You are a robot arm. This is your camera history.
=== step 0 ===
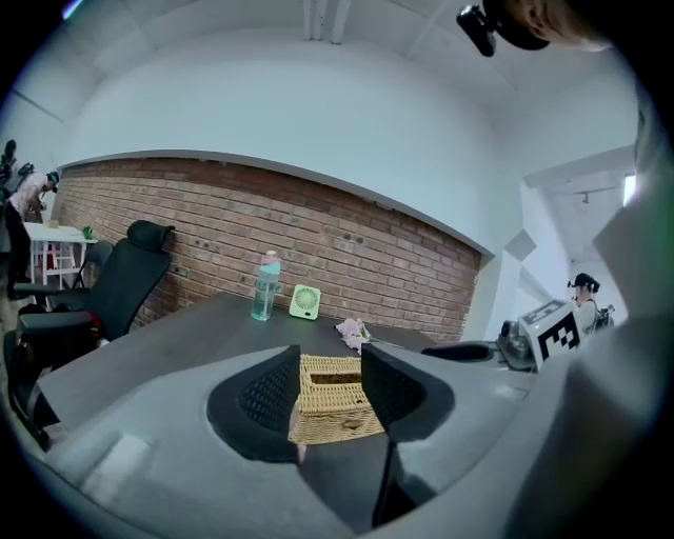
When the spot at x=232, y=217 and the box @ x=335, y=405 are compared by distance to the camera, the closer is the box @ x=335, y=405.
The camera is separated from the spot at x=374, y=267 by 88.3 centimeters.
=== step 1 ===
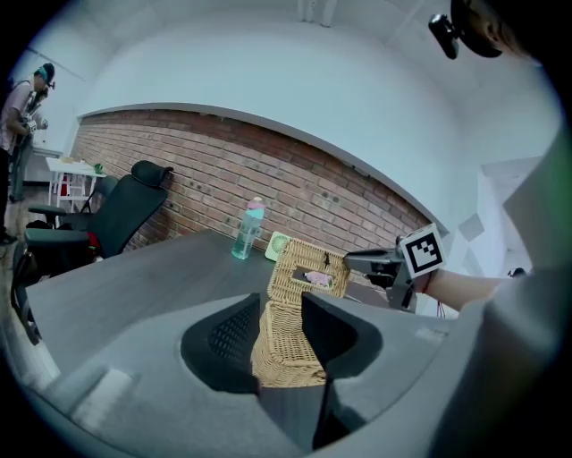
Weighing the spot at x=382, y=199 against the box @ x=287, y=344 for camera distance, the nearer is the box @ x=287, y=344.
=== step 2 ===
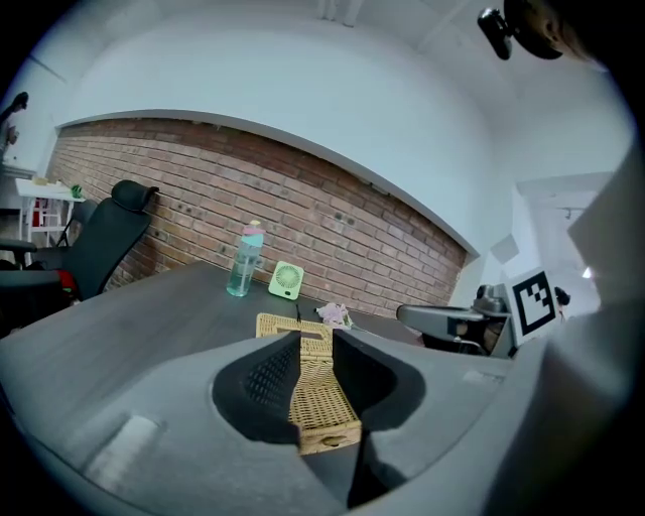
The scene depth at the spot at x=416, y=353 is 6.5 centimeters.
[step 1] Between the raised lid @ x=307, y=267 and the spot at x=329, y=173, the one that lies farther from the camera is the spot at x=329, y=173.
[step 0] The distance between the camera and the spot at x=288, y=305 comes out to 81.2 centimeters.
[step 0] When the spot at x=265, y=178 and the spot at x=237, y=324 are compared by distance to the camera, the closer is the spot at x=237, y=324.
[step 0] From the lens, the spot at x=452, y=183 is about 80.6 centimeters away.
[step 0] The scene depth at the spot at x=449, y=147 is 79.6 centimeters.
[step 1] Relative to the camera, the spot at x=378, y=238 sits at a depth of 81.1 centimeters.
